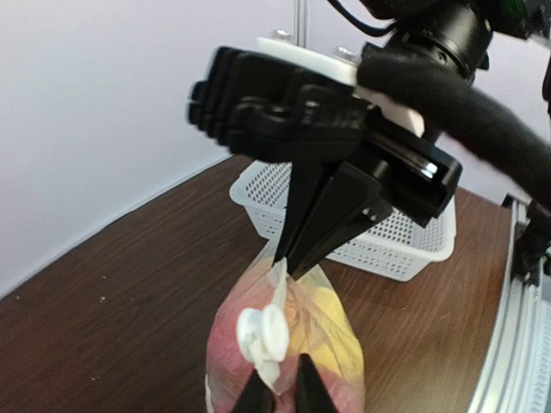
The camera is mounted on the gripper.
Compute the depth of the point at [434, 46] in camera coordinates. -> Roughly 12.2 centimeters
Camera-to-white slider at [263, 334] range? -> Roughly 7.9 centimeters
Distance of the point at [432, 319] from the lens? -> Roughly 37.9 centimeters
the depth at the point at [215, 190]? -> Roughly 63.3 centimeters
